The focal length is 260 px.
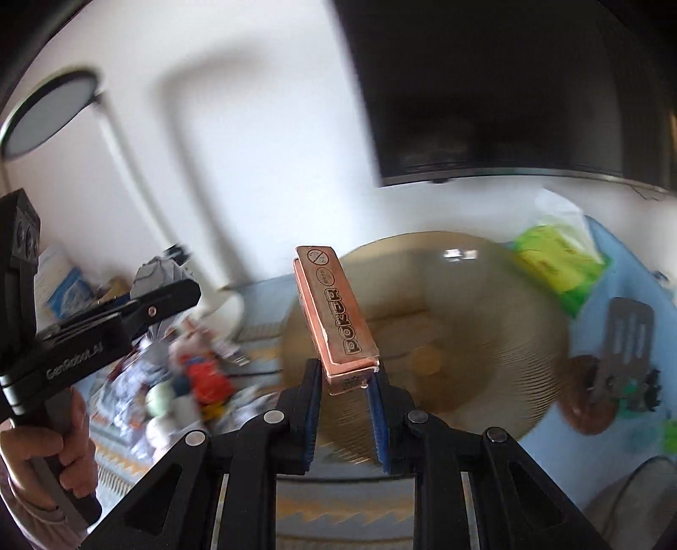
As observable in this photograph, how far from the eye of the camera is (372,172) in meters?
0.313

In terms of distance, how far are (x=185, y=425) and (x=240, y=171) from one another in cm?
33.2

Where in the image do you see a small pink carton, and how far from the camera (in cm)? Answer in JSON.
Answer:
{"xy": [334, 313], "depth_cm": 11.2}

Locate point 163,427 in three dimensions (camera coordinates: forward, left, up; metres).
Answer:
(0.217, 0.200, -0.148)

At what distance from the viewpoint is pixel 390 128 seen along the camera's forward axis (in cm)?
19.3

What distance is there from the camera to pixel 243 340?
37.2cm

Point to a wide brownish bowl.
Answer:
(466,322)

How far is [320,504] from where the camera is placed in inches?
7.09

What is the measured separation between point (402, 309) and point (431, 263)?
67 mm

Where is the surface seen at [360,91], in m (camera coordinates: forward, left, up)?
(0.174, -0.017, 0.174)

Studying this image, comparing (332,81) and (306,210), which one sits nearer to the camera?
(332,81)

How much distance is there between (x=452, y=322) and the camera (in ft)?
0.908

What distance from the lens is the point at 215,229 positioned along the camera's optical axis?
0.377 m

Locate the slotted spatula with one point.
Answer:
(626,339)

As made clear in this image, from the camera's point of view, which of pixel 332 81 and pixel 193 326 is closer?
pixel 332 81

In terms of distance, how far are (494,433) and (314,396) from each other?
0.065 meters

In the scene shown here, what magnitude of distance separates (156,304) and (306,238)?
28.8 centimetres

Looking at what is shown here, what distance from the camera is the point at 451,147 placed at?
198mm

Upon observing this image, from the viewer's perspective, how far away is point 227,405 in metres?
0.278

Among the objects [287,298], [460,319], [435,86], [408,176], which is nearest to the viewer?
[435,86]
